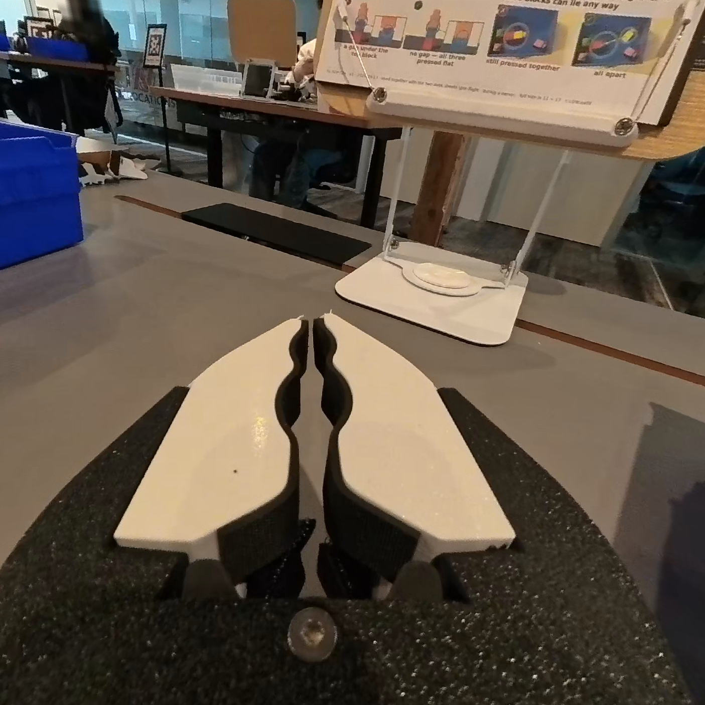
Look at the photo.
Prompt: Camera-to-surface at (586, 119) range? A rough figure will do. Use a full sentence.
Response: The camera sees the surface at (586, 119) at a depth of 333 mm.

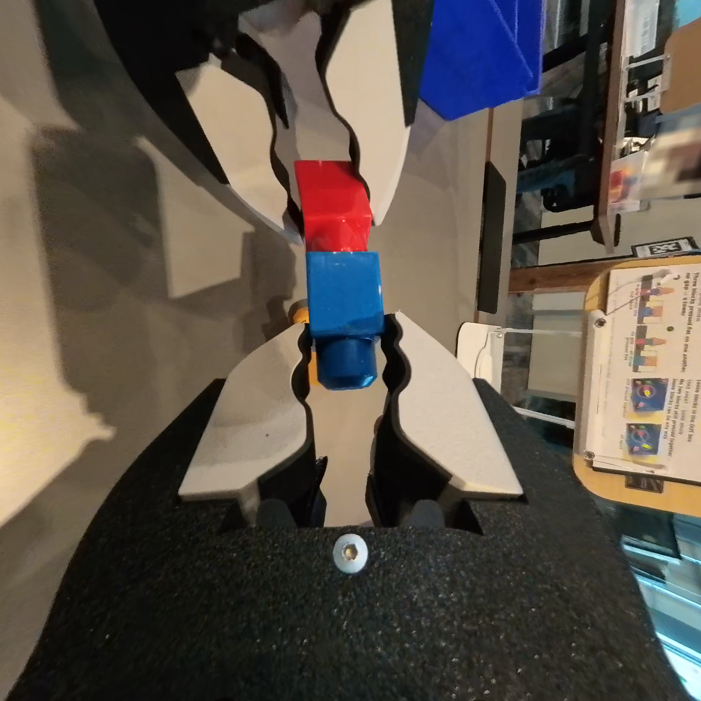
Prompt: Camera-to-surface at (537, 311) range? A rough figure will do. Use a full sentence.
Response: The camera sees the surface at (537, 311) at a depth of 3413 mm.

